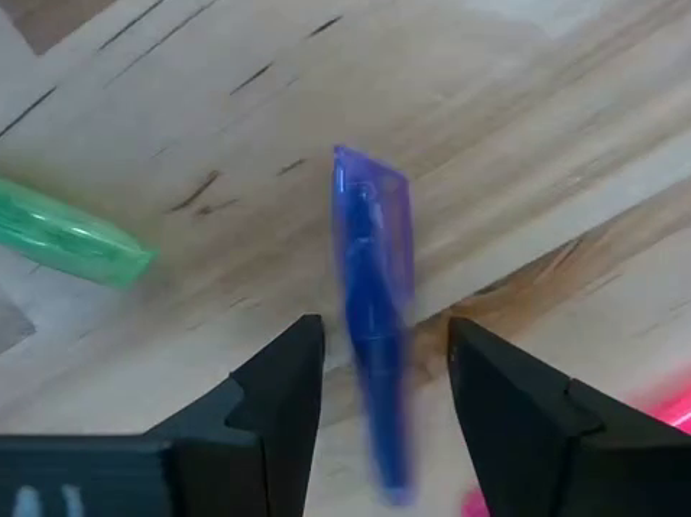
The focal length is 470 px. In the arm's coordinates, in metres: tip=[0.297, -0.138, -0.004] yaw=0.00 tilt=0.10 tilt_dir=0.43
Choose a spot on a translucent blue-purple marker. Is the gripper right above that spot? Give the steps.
Translucent blue-purple marker: at (372, 286)
Where the gripper would land: (392, 343)
Offset right in the image ≈ -0.006 m
Offset up in the image ≈ 0.020 m
Image right, in the arm's axes = (cos(yaw), sin(yaw)) = (cos(0.00), sin(0.00)) = (1.000, 0.000)
Image up, in the arm's axes = (-sin(yaw), cos(yaw)) = (0.000, 1.000)
Move = offset right * image right + offset up * image up = -0.006 * (1.000, 0.000) + 0.020 * (0.000, 1.000) = (-0.006, 0.020) m
Target = tip + move = (0.297, -0.138) + (-0.006, 0.020) = (0.291, -0.118) m
Length of the move = sqrt((-0.006)^2 + 0.020^2) = 0.021 m
Lined up (within 0.02 m)? 0.021 >= 0.02, so no
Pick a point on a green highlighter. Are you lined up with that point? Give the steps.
Green highlighter: at (13, 214)
Where the gripper would land: (392, 343)
Offset right in the image ≈ -0.074 m
Offset up in the image ≈ 0.033 m
Image right, in the arm's axes = (cos(yaw), sin(yaw)) = (cos(0.00), sin(0.00)) = (1.000, 0.000)
Image up, in the arm's axes = (-sin(yaw), cos(yaw)) = (0.000, 1.000)
Move = offset right * image right + offset up * image up = -0.074 * (1.000, 0.000) + 0.033 * (0.000, 1.000) = (-0.074, 0.033) m
Target = tip + move = (0.297, -0.138) + (-0.074, 0.033) = (0.223, -0.105) m
Length of the move = sqrt((-0.074)^2 + 0.033^2) = 0.081 m
Lined up (within 0.02 m)? 0.081 >= 0.02, so no
